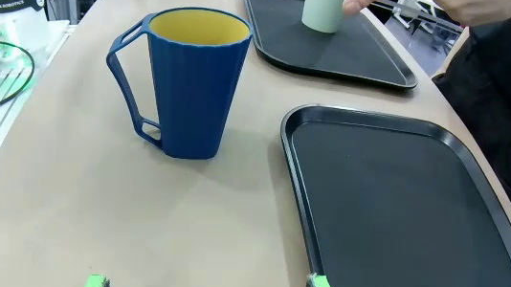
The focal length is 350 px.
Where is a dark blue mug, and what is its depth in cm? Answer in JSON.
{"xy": [192, 83], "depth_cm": 23.8}
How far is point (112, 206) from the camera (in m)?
0.269
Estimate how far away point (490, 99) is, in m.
0.400
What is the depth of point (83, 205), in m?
0.267
